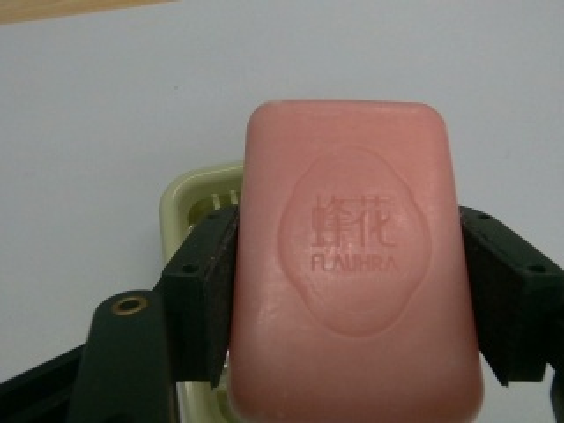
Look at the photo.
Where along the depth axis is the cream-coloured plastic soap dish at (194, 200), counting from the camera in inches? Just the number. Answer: 7.4
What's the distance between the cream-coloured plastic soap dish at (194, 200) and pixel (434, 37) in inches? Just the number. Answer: 8.6
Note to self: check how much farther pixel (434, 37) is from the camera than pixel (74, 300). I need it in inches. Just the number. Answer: 3.5
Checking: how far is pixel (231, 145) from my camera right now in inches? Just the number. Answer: 9.1
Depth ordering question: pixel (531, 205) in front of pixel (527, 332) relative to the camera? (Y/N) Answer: N
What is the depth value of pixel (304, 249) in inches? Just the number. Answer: 3.2
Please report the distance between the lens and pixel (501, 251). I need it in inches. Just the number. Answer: 2.9
